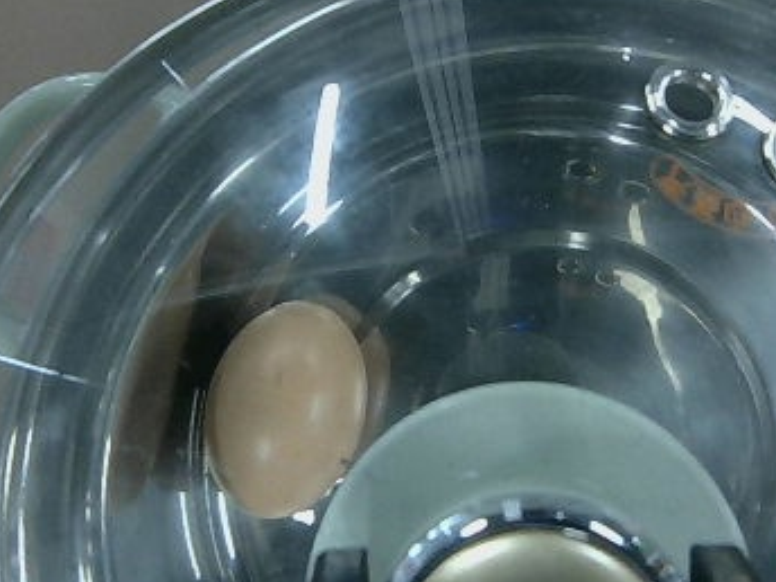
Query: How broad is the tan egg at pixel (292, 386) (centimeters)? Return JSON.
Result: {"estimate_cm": 4.1}
